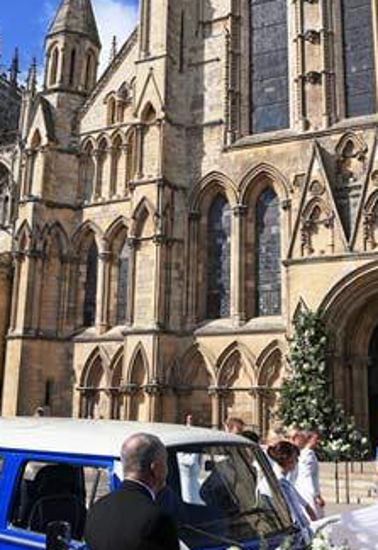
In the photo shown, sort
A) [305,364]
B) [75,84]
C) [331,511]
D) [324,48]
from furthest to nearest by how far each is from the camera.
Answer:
[75,84] > [324,48] > [305,364] > [331,511]

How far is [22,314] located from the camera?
2131cm

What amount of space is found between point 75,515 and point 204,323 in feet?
51.1

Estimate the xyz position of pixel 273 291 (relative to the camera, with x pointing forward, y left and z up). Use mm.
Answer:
(19235, -2547, -470)

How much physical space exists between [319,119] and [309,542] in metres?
16.6

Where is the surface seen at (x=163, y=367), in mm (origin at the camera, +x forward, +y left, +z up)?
(18990, 731, -2693)

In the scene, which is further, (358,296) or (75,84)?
(75,84)

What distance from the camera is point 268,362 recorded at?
18.3 m

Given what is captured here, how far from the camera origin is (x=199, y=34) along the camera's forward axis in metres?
22.0

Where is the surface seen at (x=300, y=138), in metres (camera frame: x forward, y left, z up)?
(19.36, -3.40, 4.15)

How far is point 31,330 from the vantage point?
21297 mm

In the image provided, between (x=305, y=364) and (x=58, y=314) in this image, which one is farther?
(x=58, y=314)

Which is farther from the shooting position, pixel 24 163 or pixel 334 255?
pixel 24 163

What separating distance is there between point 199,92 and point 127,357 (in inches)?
357

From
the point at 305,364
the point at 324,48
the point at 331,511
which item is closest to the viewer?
the point at 331,511

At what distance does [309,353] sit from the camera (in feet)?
54.2

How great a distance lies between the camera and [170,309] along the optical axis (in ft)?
64.7

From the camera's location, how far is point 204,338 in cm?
1928

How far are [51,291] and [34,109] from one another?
21.7 ft

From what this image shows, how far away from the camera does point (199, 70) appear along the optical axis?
21669mm

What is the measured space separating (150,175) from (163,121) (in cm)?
183

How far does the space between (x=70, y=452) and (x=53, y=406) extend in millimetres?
17681

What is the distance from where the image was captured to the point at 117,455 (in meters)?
3.89
